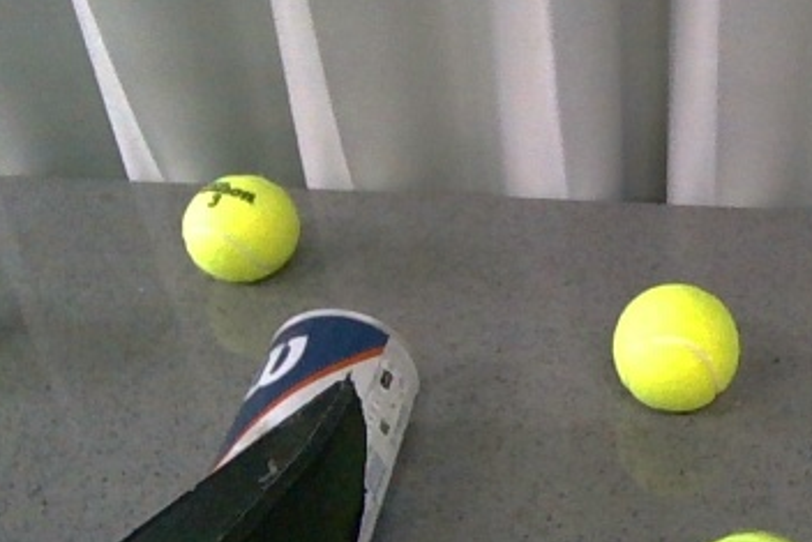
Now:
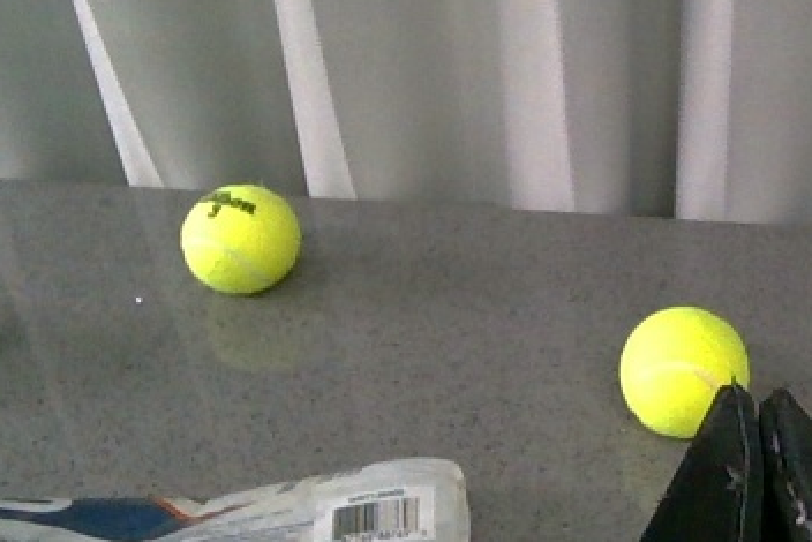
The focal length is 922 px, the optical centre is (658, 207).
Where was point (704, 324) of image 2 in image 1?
[696, 299]
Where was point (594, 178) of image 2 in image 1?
[587, 167]
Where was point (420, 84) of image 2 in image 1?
[415, 76]
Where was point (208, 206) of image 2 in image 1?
[208, 196]
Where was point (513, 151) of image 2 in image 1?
[507, 140]
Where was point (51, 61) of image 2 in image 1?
[52, 59]
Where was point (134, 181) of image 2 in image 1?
[135, 176]
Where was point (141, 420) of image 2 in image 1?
[147, 404]
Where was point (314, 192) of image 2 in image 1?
[313, 184]
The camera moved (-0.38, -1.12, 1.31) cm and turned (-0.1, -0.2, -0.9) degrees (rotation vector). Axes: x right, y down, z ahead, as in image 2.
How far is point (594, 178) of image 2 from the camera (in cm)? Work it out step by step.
Same point in image 1: (587, 167)
Lens distortion: small
Corrected for the turn = (587, 167) rotated by (0.1, 0.2, 0.9) degrees = (591, 164)
Shift in y = 164 - 178 = -14 px
Pixels from centre = 164 - 207 = -43 px
Depth = (focal length * move down - pixels from centre * move ahead) / shift = (922 * (-1.12) - (-43) * 1.31) / (-14) = (-1032.64 - (-56.33)) / (-14) = -976.31 / (-14) = 69.7 cm
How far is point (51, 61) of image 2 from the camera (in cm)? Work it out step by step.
Same point in image 1: (52, 59)
Lens distortion: too large to triangulate
Estimated depth ≈ 67.7 cm
